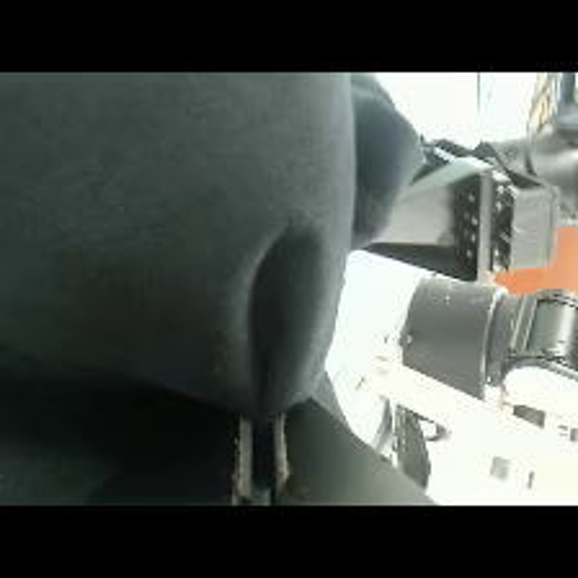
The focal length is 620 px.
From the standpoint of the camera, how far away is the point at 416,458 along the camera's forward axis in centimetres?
56.9

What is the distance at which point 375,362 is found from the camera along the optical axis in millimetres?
514

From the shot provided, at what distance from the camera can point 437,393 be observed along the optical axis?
463mm

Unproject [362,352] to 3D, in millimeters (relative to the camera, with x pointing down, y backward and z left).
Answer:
(43, -496, -74)

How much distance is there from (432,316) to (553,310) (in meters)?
0.11

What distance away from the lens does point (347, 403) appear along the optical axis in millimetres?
477

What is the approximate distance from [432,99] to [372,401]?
0.28m

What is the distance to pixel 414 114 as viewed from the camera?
0.53 m

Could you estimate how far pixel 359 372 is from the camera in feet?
1.62

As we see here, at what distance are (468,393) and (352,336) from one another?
0.13 meters

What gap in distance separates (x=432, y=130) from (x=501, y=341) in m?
0.21

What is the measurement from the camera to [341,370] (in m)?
0.46

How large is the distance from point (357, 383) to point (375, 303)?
0.221 feet

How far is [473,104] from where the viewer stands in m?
0.70

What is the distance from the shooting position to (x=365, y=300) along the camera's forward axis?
19.33 inches

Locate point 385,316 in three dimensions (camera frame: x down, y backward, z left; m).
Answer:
(0.015, -0.530, -0.099)

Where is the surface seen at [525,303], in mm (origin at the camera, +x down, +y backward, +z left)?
(3, -491, -203)

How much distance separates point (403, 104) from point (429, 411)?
0.803 feet
